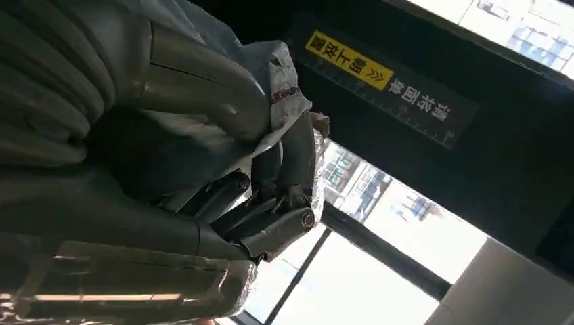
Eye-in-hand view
In terms of distance from the camera, does the spot at [327, 277] exceed the spot at [467, 275]?

yes

What's the z-distance of the spot at [519, 269] from the camera, in m? Digits only.

2.14

distance from camera to the spot at [356, 261], in m? Digits only.

2.60

The spot at [406, 296] vs the spot at [417, 179]: is the first one nearer the camera?

no

